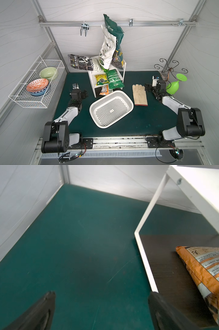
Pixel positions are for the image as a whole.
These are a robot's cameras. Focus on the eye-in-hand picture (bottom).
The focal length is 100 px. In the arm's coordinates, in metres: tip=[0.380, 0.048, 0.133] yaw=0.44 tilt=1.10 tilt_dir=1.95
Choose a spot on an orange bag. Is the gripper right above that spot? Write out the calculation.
Orange bag: pixel (216, 271)
Where the gripper would land: (95, 308)
Offset right in the image: about 0.217 m
Offset up in the image: about 0.049 m
Image right, in the arm's axes = (cos(yaw), sin(yaw)) = (cos(0.44), sin(0.44)) = (0.905, 0.426)
Image up, in the arm's axes = (-sin(yaw), cos(yaw)) = (-0.426, 0.905)
Move = offset right * image right + offset up * image up = 0.217 * (0.905, 0.426) + 0.049 * (-0.426, 0.905) = (0.176, 0.137) m
New position = tip + move = (0.380, 0.048) + (0.176, 0.137) = (0.556, 0.185) m
Length of the move = sqrt(0.176^2 + 0.137^2) = 0.223 m
Lined up (within 0.02 m)? 0.223 >= 0.02, so no
